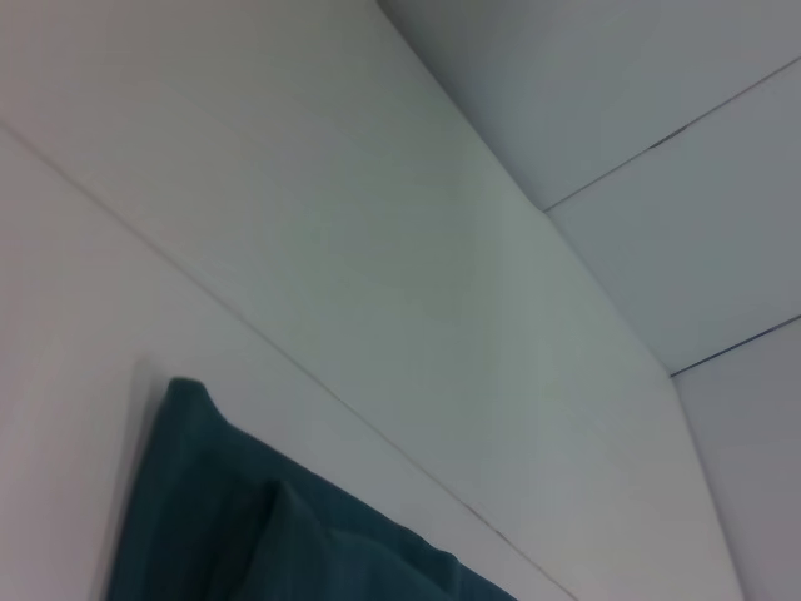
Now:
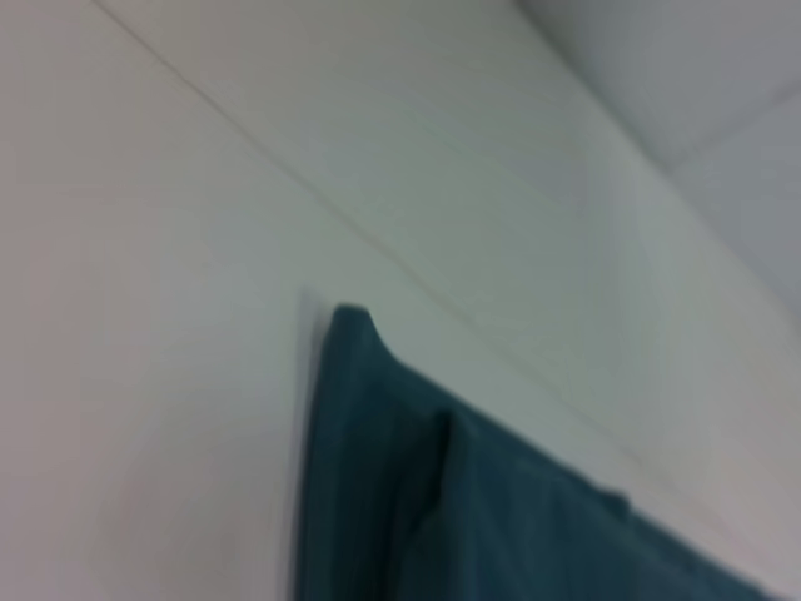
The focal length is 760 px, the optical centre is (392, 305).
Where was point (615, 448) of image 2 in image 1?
[454, 509]
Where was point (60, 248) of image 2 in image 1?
out of view
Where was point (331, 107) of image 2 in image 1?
[197, 167]
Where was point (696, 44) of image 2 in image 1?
[577, 114]
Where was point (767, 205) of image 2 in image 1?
[636, 267]
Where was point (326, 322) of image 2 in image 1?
[160, 391]
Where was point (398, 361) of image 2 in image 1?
[235, 430]
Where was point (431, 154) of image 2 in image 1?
[301, 215]
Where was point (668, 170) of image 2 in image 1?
[548, 228]
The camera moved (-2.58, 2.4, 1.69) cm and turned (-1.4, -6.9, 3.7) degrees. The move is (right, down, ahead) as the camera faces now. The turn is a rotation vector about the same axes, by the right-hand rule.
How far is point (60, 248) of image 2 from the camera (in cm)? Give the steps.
In image 1: out of view, so can't triangulate
Depth ≈ 21.9 cm
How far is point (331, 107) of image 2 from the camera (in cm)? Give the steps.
In image 1: (197, 167)
Lens distortion: small
Corrected for the turn = (197, 167) rotated by (1.4, 6.9, -3.7) degrees = (283, 161)
Parallax in y = 161 - 107 = 54 px
Pixels from centre = 161 - 305 = -144 px
Depth = (focal length × move down - pixels from centre × move ahead) / parallax = (760 × 2.4 - (-144) × 1.69) / 54 = (1824 - (-243.36)) / 54 = 2067.36 / 54 = 38.3 cm
